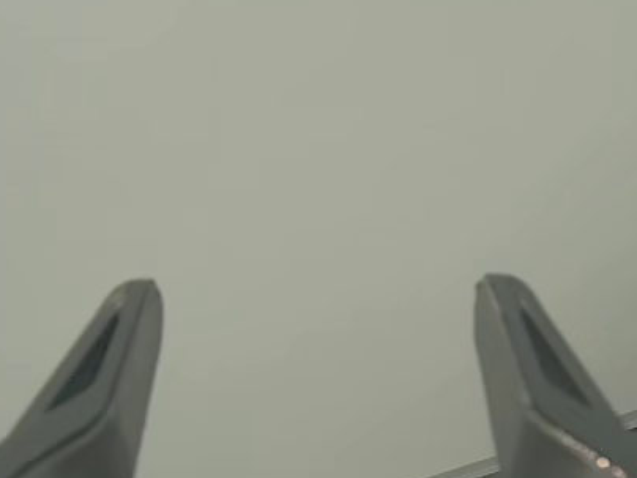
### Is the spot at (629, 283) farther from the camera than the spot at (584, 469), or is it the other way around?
Between the spot at (629, 283) and the spot at (584, 469), the more distant from the lens is the spot at (629, 283).

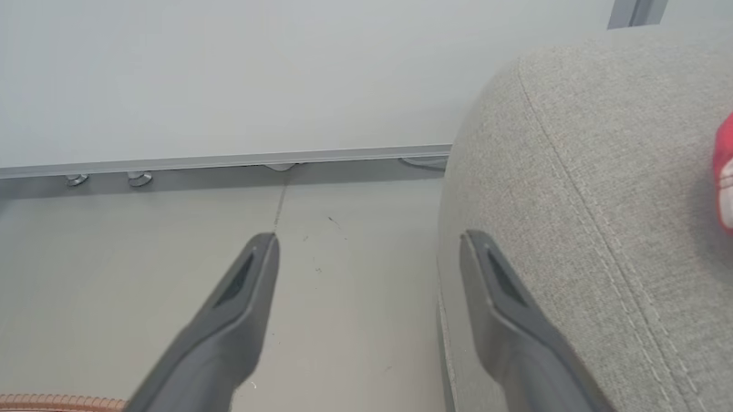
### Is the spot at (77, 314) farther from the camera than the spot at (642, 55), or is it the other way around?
Between the spot at (77, 314) and the spot at (642, 55), the more distant from the lens is the spot at (77, 314).

